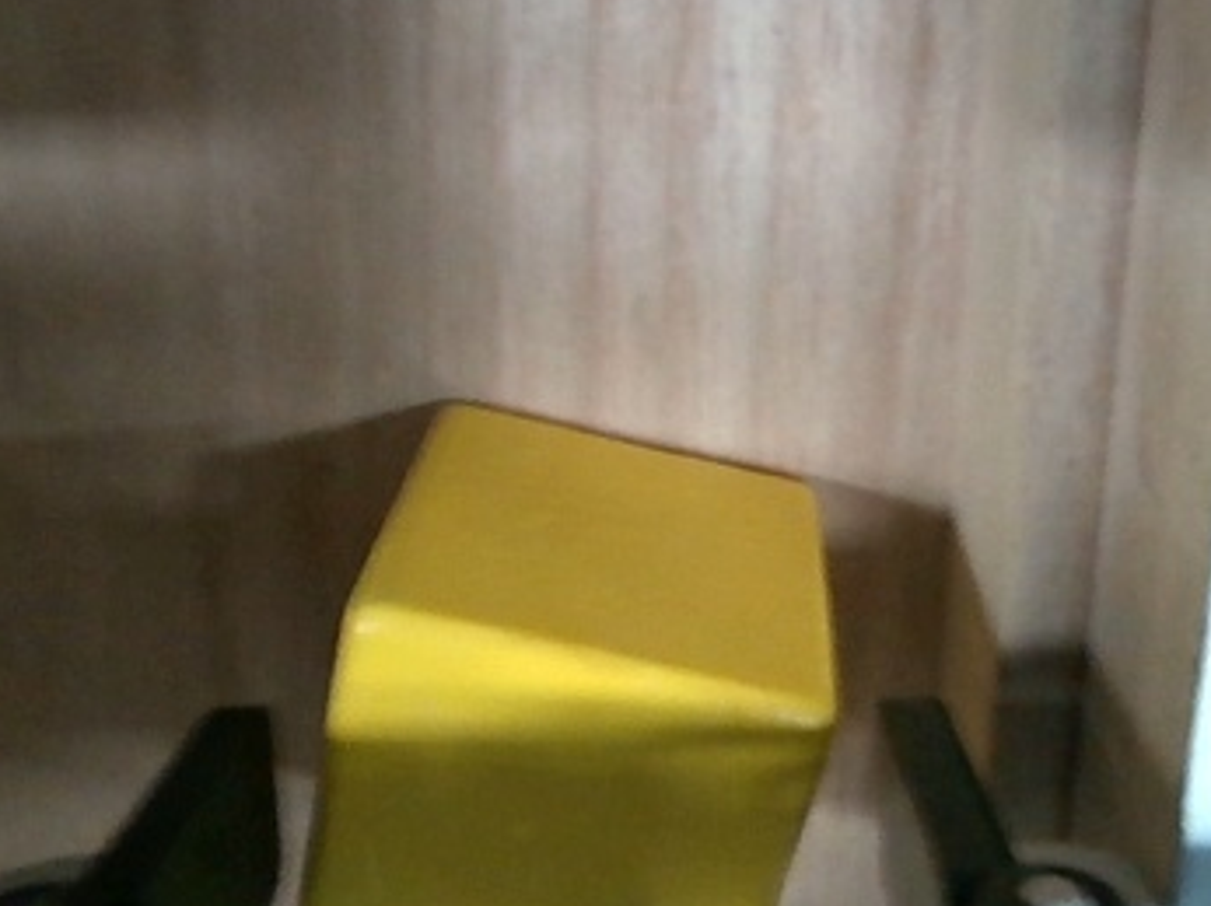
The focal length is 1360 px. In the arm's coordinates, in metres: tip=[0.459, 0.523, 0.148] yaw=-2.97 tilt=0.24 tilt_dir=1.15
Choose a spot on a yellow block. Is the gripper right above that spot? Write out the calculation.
Yellow block: pixel (579, 704)
Where the gripper would land: (580, 750)
Error right in the picture ~ 0.006 m
Error up in the picture ~ 0.026 m
Picture right, in the arm's axes = (cos(yaw), sin(yaw)) = (cos(-2.97), sin(-2.97)) = (-0.985, -0.171)
Picture up, in the arm's axes = (-sin(yaw), cos(yaw)) = (0.171, -0.985)
Move = error right * picture right + error up * picture up = 0.006 * (-0.985, -0.171) + 0.026 * (0.171, -0.985) = (-0.001, -0.027) m
Target = tip + move = (0.459, 0.523) + (-0.001, -0.027) = (0.458, 0.496) m
Distance to move = sqrt((-0.001)**2 + (-0.027)**2) = 0.027 m
Lined up (within 0.02 m)? 0.027 >= 0.02, so no
